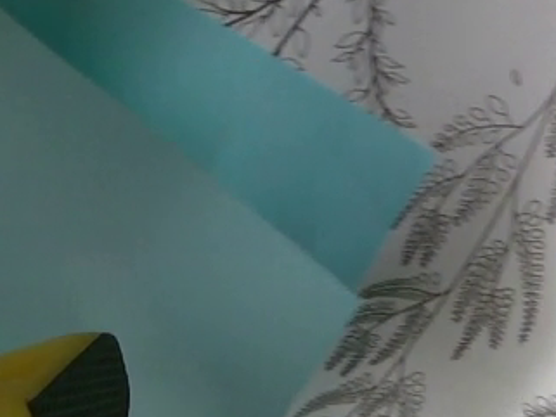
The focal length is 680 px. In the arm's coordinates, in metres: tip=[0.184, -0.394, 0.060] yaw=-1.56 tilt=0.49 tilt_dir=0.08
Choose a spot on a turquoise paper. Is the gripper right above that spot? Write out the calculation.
Turquoise paper: at (329, 173)
Where the gripper would land: (368, 291)
Gap right in the picture ~ -0.008 m
Gap up in the picture ~ 0.024 m
Picture right, in the arm's axes = (cos(yaw), sin(yaw)) = (cos(-1.56), sin(-1.56)) = (0.011, -1.000)
Picture up, in the arm's axes = (-sin(yaw), cos(yaw)) = (1.000, 0.011)
Move = gap right * picture right + gap up * picture up = -0.008 * (0.011, -1.000) + 0.024 * (1.000, 0.011) = (0.024, 0.008) m
New position = tip + move = (0.184, -0.394) + (0.024, 0.008) = (0.208, -0.386) m
Length of the move = sqrt(0.024**2 + 0.008**2) = 0.025 m
Lined up (within 0.02 m)? 0.025 >= 0.02, so no
